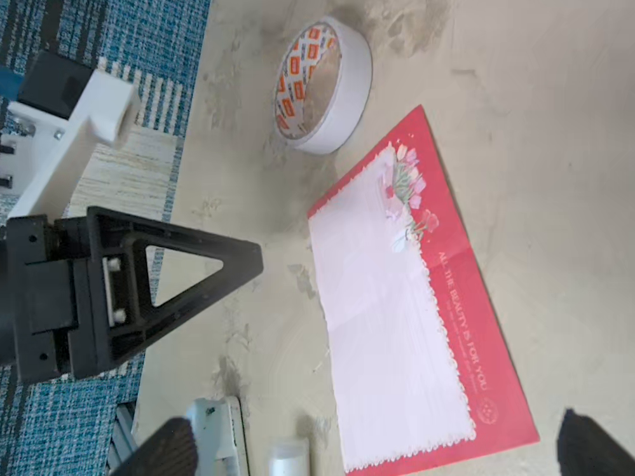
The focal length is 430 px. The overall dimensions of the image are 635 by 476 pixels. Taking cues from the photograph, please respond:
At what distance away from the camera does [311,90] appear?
34.0 cm

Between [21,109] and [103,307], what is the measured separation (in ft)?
0.33

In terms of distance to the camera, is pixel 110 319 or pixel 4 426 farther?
pixel 4 426

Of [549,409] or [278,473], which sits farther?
[278,473]

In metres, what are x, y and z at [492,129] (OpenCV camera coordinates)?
(0.087, -0.050, 0.199)

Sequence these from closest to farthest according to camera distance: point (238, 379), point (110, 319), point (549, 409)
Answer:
1. point (549, 409)
2. point (110, 319)
3. point (238, 379)

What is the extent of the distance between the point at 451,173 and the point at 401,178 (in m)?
0.04

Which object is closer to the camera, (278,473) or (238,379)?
(278,473)

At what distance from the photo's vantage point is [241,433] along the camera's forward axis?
36.6 cm

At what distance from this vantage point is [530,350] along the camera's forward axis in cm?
17.6

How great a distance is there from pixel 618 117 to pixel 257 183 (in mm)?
298

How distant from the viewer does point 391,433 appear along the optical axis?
237 millimetres

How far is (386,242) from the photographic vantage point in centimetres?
25.4

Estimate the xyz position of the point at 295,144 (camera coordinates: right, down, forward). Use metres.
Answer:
(-0.014, -0.062, 0.303)

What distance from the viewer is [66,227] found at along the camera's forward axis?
0.21 meters

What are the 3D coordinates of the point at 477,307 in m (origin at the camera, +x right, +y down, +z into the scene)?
(0.077, 0.031, 0.199)

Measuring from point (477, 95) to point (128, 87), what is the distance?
0.18 meters

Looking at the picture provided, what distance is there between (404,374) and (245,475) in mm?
183

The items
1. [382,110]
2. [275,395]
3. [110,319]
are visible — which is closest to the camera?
[110,319]

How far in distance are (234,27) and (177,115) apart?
191 mm

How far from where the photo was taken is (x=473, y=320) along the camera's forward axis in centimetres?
19.9

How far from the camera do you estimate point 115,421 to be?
662mm

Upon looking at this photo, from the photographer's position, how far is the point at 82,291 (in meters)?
0.20
